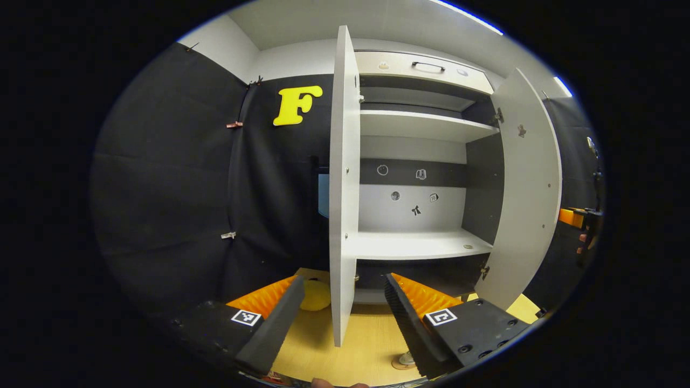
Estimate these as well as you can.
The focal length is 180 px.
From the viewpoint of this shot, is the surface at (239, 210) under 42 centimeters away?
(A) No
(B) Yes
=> A
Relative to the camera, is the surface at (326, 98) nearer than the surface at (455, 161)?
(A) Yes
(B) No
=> B
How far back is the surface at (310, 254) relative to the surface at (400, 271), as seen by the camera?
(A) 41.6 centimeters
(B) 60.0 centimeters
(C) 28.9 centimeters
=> C
